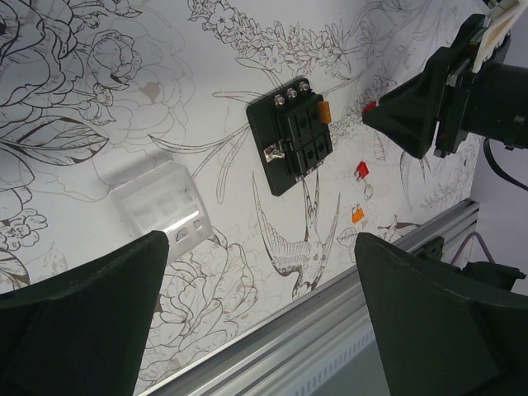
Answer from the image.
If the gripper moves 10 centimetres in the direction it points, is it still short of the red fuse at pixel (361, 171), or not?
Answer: Yep
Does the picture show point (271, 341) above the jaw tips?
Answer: Nope
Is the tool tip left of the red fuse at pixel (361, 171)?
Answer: Yep
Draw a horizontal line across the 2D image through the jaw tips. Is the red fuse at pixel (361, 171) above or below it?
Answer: Above
